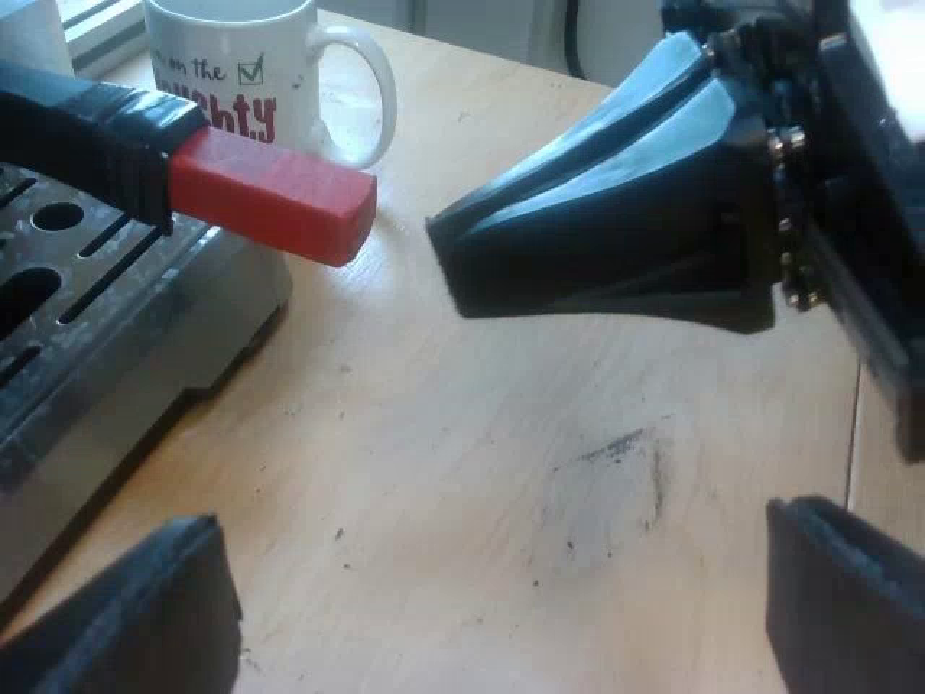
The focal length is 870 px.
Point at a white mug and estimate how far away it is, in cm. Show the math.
Pixel: (275, 73)
Edges: (148, 33), (396, 100)
Size in the image = √((396 - 148)² + (100 - 33)²) = 257 px
Actual size ≈ 11.8 cm
Depth = focal length · actual size / size in the image = 870 · 11.8 / 257 = 39.9 cm
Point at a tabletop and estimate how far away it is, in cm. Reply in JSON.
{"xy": [477, 434], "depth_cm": 35.7}
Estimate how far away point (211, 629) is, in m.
0.110
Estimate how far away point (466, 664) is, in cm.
28.6
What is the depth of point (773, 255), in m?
0.171
